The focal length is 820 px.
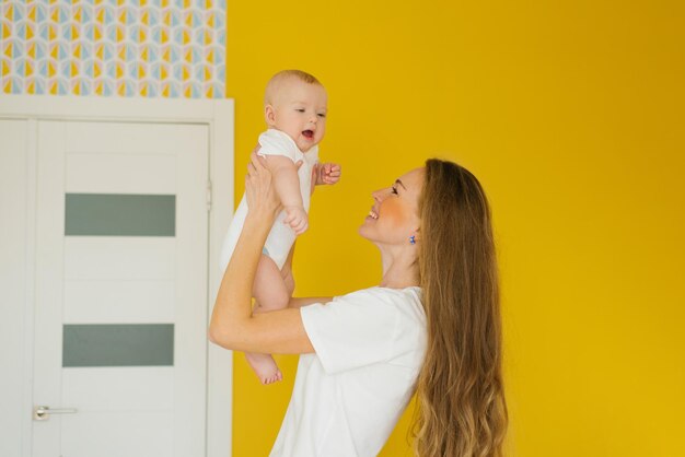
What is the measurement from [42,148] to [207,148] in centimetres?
62

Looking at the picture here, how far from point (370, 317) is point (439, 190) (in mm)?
327

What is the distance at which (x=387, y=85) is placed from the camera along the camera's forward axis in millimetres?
3160

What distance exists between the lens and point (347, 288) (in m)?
3.09

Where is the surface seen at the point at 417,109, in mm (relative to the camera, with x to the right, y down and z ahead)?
(291, -460, 3164)

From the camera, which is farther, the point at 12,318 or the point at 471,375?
the point at 12,318

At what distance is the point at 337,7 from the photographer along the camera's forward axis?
3.16m

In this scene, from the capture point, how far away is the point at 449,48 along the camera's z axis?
3.21 meters

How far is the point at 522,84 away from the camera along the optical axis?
3.22 m

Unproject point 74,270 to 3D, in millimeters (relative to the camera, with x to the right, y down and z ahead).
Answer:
(-1005, 158, 3064)

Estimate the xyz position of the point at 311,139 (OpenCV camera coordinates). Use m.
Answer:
(-0.08, -0.21, 1.97)

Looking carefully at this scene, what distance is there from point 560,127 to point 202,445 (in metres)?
1.85

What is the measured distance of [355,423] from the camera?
1745mm

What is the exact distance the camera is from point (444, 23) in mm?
3209

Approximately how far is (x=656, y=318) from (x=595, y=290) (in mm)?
273

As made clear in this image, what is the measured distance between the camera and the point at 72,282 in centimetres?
306

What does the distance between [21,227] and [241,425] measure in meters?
1.11

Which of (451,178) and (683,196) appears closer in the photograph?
(451,178)

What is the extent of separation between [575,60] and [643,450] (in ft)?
5.12

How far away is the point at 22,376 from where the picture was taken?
3.02m

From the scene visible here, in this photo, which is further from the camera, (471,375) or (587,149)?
(587,149)
